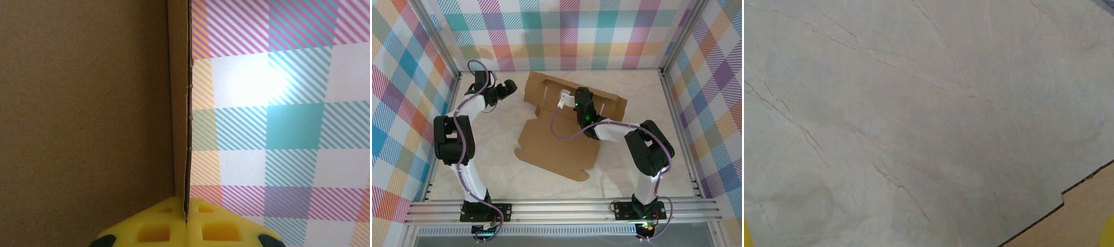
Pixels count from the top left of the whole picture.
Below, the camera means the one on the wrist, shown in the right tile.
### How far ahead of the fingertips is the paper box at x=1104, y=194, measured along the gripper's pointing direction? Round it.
5 cm.

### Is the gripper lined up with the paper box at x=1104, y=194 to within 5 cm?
No.

